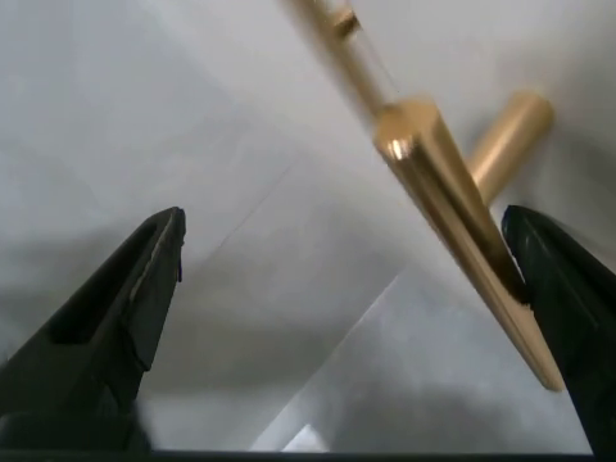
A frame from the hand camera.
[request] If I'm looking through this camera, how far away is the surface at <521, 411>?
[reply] approx. 25.4 in
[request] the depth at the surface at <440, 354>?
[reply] approx. 30.3 in
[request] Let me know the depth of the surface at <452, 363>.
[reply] approx. 29.5 in
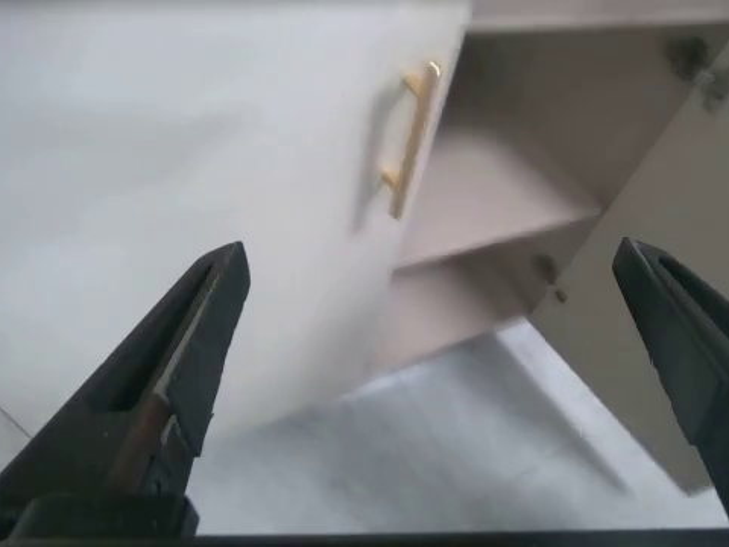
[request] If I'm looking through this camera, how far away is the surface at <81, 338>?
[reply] approx. 16.1 in
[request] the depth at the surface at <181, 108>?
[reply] approx. 11.5 in
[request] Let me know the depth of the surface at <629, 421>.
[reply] approx. 31.8 in
